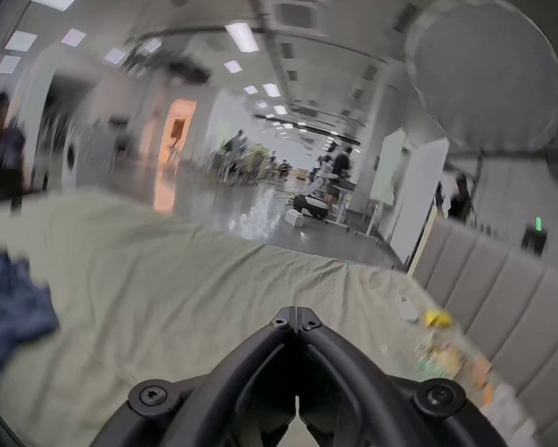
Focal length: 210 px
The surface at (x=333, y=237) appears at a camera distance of 2.36 m.
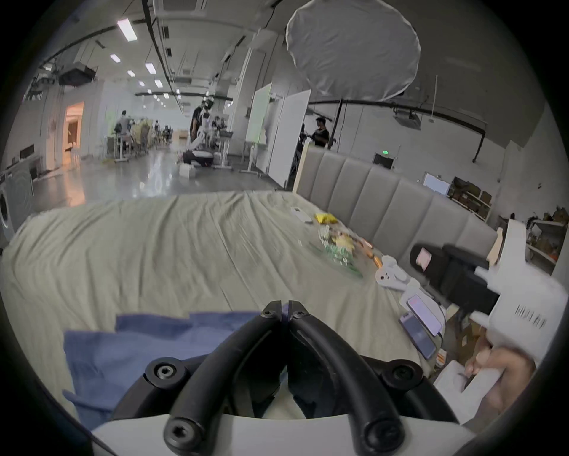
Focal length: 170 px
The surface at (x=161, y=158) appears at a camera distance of 3.63 m.
